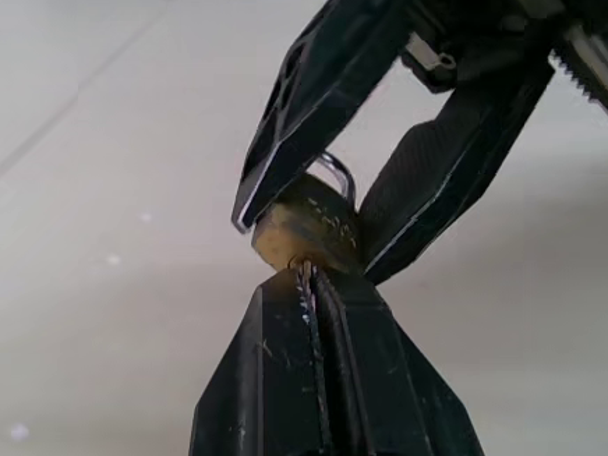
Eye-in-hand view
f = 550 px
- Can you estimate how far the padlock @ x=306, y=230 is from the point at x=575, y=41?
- 3.1 inches
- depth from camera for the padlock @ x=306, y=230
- 4.0 inches
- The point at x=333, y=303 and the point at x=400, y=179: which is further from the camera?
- the point at x=400, y=179
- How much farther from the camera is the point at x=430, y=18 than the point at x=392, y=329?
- 2.4 inches
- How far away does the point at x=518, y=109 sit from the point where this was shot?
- 5.0 inches
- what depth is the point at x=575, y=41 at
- 5.1 inches
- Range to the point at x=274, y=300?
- 3.2 inches
